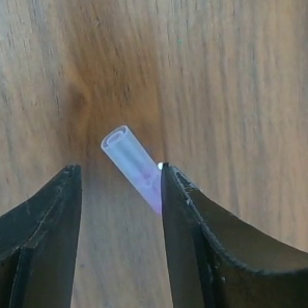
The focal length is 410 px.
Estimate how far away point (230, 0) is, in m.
0.15
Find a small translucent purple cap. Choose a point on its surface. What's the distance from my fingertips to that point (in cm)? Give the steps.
Where the fingertips would meet: at (119, 173), depth ~ 14.9 cm
Small translucent purple cap: at (129, 154), depth ~ 16.3 cm
Ahead = object depth - fingertip depth = 16.3 - 14.9 = 1.4 cm
Right of the fingertips ~ 0.4 cm
Down from the fingertips ~ -0.6 cm
Distance = sqrt(ahead**2 + right**2 + down**2) = sqrt(1.4**2 + 0.4**2 + (-0.6)**2) = 1.6 cm
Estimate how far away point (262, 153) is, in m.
0.17
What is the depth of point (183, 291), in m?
0.09
